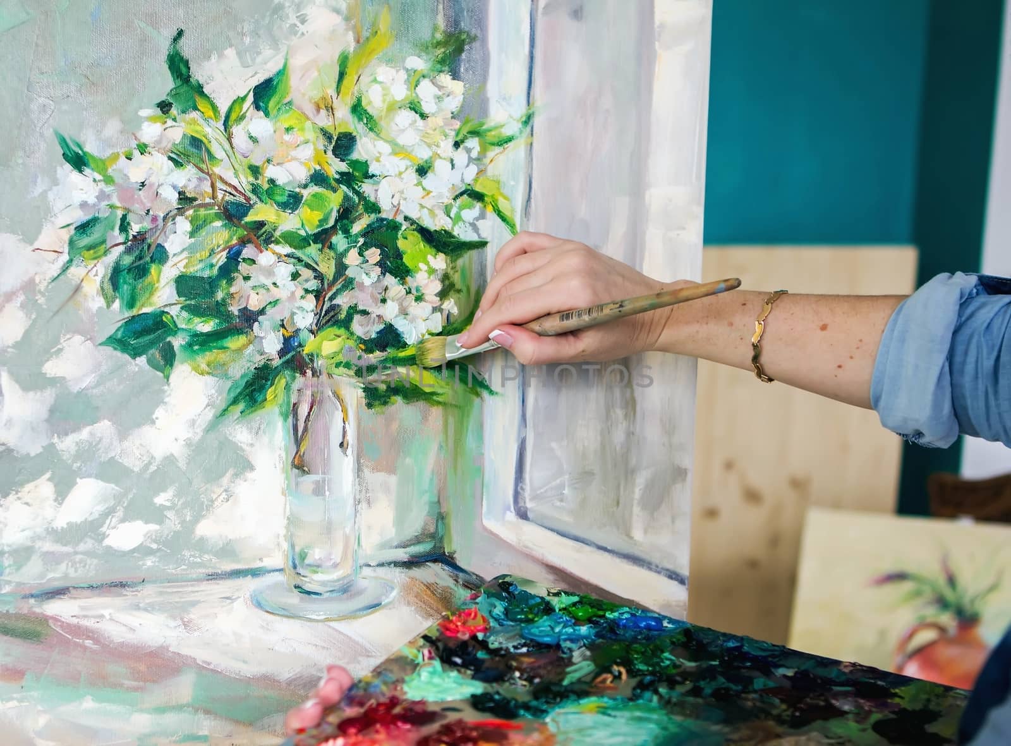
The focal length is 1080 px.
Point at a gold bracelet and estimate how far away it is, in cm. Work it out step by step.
Location: (759, 334)
Opposite edges: (756, 376), (776, 290)
Apparent span = √((776 − 756)² + (376 − 290)²) = 88 px
Actual span ≈ 6.6 cm
Depth = focal length × actual span / apparent span = 1080 × 6.6 / 88 = 81.0 cm
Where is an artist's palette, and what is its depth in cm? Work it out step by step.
Location: (623, 686)
Opposite edges: (294, 737), (962, 702)
Apparent span = √((962 − 294)² + (737 − 702)²) = 669 px
Actual span ≈ 37.4 cm
Depth = focal length × actual span / apparent span = 1080 × 37.4 / 669 = 60.4 cm
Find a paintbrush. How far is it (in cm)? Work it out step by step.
Location: (572, 320)
Opposite edges: (417, 356), (739, 280)
Apparent span = √((739 − 417)² + (356 − 280)²) = 331 px
Actual span ≈ 21.9 cm
Depth = focal length × actual span / apparent span = 1080 × 21.9 / 331 = 71.5 cm
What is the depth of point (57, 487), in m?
0.703
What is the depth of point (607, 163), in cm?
80.9
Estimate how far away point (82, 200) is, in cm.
69.0
